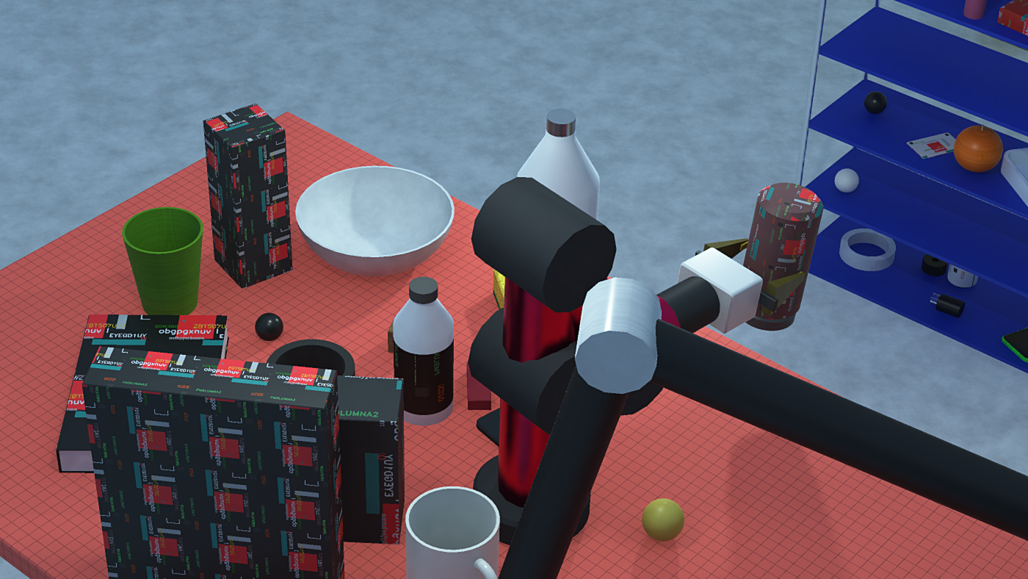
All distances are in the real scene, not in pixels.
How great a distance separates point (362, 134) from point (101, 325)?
1787 millimetres

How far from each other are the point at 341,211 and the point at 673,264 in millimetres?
1323

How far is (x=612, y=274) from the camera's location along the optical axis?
3.60 metres

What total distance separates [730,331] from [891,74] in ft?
1.73

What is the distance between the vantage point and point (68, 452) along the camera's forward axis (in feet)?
6.71

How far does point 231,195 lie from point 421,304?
314 mm

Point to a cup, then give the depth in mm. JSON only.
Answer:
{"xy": [165, 259], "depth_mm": 2198}

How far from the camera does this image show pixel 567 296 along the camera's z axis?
1.81 m

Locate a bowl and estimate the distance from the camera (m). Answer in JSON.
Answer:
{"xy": [374, 219], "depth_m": 2.415}

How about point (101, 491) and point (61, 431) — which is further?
point (61, 431)

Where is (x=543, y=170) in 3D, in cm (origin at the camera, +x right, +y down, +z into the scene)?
(3.0, -12.4, 206.3)

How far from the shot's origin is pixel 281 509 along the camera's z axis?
1815 mm

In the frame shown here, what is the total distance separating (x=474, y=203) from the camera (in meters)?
3.77

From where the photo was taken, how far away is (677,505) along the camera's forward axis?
1.99m

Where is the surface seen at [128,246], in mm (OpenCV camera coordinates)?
(-428, -48, 2205)

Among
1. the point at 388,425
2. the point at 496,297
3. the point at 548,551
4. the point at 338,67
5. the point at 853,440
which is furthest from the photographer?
the point at 338,67

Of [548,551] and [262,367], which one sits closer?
[548,551]

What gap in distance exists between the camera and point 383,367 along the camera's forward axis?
86.94 inches

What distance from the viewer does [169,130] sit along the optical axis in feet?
12.94
